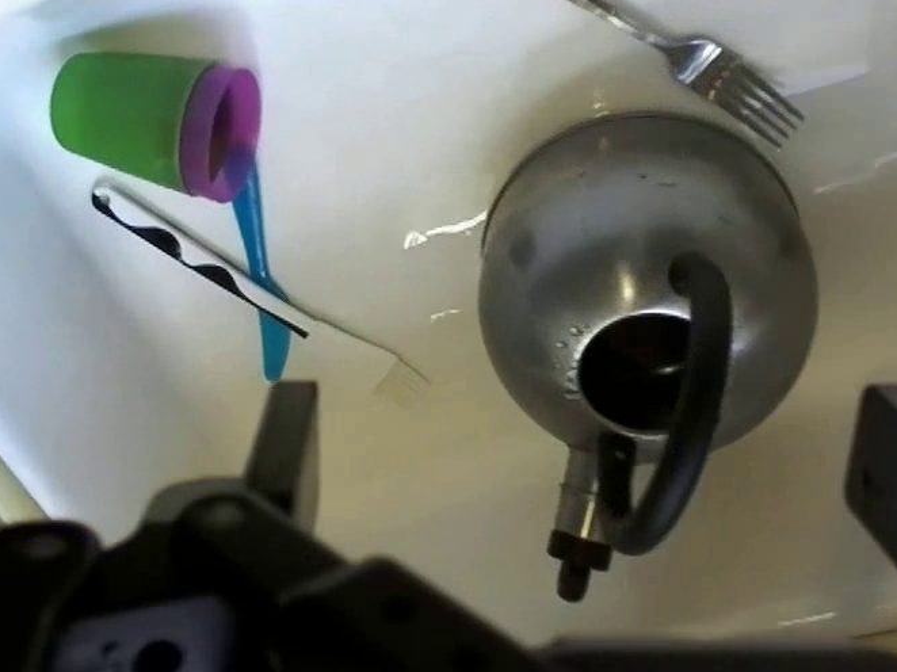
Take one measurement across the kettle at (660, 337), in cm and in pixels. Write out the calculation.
Actual size: about 17.0 cm
Edges: (503, 384), (816, 291)
Size in pixels = sqrt((816 - 503)^2 + (384 - 291)^2) = 327 px
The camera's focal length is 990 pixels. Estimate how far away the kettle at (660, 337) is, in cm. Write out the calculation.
Distance from the camera = focal length * actual size / size in pixels = 990 * 17.0 / 327 = 51.5 cm
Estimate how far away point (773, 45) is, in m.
0.535
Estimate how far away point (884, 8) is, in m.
0.519
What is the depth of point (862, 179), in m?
0.566
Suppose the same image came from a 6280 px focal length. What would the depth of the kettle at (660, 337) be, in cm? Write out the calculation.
Distance from the camera = focal length * actual size / size in pixels = 6280 * 17.0 / 327 = 326.5 cm
